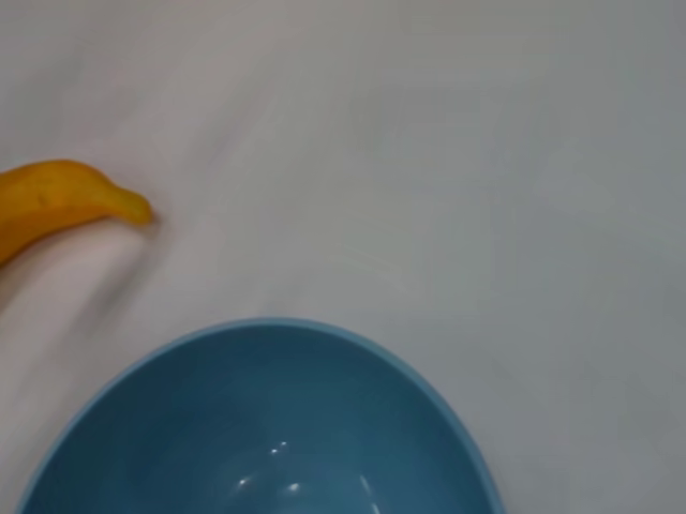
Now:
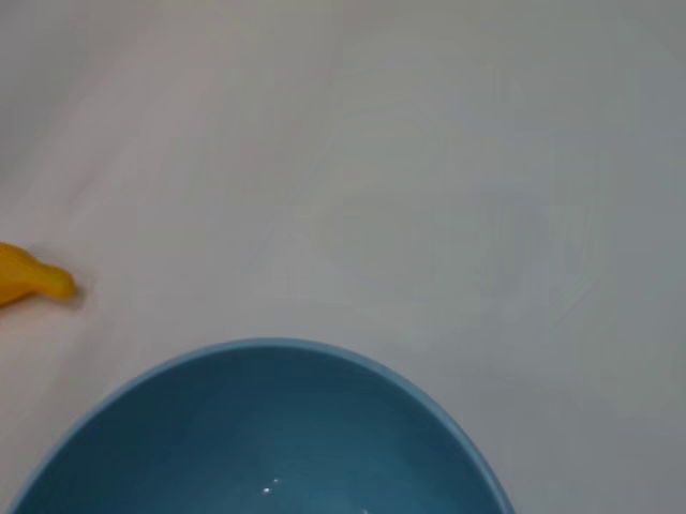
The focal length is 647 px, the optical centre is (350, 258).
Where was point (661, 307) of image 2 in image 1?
out of view
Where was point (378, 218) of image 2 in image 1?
[475, 172]
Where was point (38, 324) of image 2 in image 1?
[112, 249]
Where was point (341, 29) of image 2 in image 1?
out of view
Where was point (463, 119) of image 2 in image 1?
[576, 66]
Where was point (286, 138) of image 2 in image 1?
[376, 70]
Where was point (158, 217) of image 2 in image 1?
[236, 147]
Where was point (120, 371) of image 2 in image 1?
[197, 307]
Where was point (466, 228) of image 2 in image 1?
[573, 193]
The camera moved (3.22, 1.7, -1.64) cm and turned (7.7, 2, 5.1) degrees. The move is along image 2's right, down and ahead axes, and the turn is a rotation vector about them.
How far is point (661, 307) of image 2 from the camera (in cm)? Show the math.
In image 1: out of view, so can't triangulate
Depth: about 27.2 cm
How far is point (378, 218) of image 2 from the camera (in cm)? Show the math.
In image 1: (475, 172)
Lens distortion: small
Corrected for the turn = (475, 172) rotated by (-7.7, -2, -5.1) degrees = (446, 250)
Shift in x = 446 - 378 = 68 px
Pixels from centre = 446 - 350 = 96 px
Depth = (focal length * move right - pixels from centre * move ahead) / shift = (647 * 3.22 - 96 * (-1.64)) / 68 = (2083.34 - (-157.44)) / 68 = 2240.78 / 68 = 33.0 cm
